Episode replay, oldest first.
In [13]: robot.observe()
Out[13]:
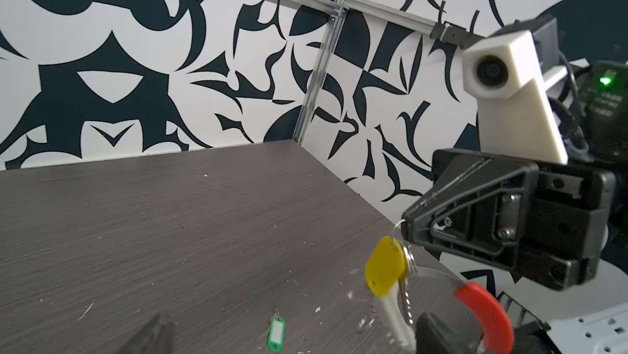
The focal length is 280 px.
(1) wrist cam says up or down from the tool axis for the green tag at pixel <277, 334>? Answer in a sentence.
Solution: Pointing the TCP at the green tag at pixel <277, 334> means moving it in the image down.
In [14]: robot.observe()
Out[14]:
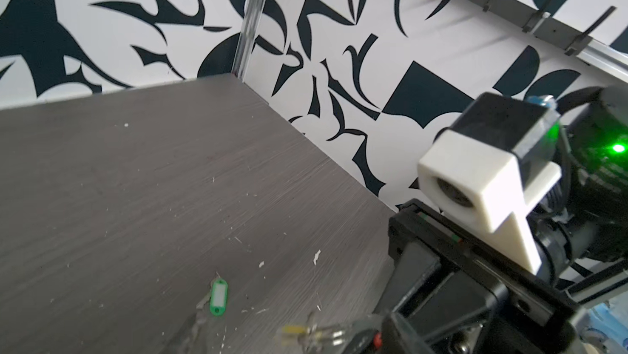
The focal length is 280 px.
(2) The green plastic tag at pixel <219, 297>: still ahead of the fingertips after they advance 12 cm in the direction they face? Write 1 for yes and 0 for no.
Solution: 1
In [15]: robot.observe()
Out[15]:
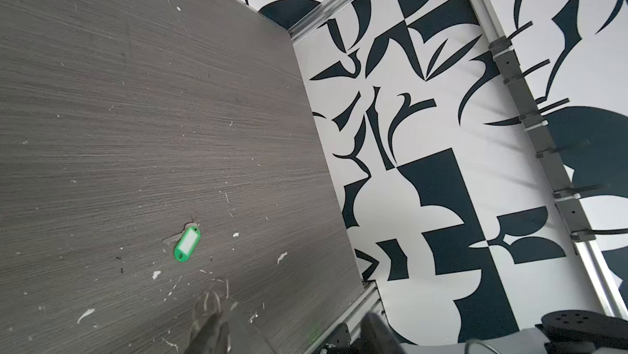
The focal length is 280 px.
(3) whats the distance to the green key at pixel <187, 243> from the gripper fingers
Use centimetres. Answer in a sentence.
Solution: The distance from the fingertips to the green key at pixel <187, 243> is 32.3 cm.
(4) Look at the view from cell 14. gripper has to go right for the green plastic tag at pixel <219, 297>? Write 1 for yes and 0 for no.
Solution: 0
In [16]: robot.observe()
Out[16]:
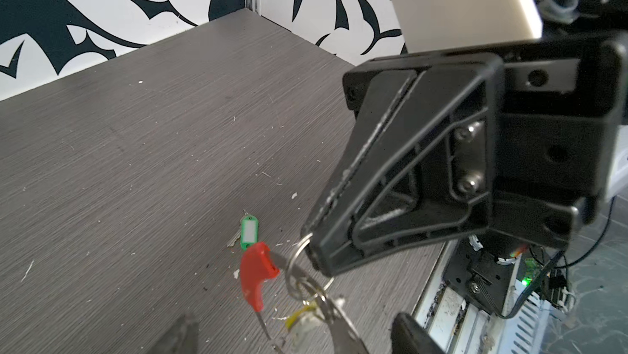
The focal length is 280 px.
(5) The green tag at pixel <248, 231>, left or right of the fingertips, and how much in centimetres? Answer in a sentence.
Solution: The arm's lateral step to align the jaws with the green tag at pixel <248, 231> is 5.4 cm left.
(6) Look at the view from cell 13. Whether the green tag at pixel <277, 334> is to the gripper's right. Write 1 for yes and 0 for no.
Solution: 0
